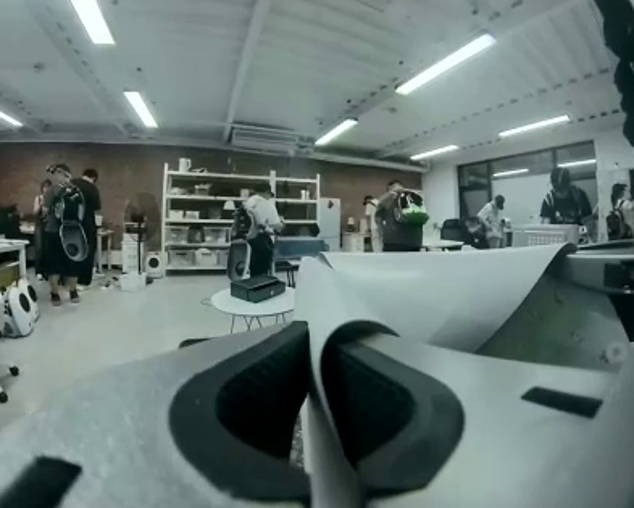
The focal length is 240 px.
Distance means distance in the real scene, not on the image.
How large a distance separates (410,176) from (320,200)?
2.77 metres

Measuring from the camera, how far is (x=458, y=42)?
1689mm

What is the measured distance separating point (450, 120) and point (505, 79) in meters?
1.50

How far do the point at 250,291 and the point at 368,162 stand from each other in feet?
17.15

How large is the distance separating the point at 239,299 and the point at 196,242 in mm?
3325

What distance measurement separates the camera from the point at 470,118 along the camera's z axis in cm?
354.5

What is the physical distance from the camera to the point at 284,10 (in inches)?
55.41

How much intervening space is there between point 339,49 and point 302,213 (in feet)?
11.37

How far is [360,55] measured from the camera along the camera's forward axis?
207.1 cm

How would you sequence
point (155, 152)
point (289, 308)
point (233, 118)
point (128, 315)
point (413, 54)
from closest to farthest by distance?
point (289, 308)
point (413, 54)
point (128, 315)
point (233, 118)
point (155, 152)

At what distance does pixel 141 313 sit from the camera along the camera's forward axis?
2.39 metres

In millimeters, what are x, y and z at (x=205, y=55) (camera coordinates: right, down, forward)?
(-1222, -2117, 1932)

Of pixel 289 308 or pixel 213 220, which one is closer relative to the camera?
pixel 289 308

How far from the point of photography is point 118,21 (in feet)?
3.80

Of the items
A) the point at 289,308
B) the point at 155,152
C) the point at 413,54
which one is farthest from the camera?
the point at 155,152

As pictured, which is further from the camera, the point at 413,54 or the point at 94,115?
the point at 94,115

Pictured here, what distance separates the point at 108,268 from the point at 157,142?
267.3cm

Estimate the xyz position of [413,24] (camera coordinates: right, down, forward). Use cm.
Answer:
(93.9, -203.4, 153.5)

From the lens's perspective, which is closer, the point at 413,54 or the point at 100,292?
the point at 413,54

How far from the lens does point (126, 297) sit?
107.41 inches

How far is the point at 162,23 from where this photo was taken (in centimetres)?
133.9

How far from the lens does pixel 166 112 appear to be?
10.642 ft

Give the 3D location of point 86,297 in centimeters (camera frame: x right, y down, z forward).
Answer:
(-291.7, 71.1, 243.9)
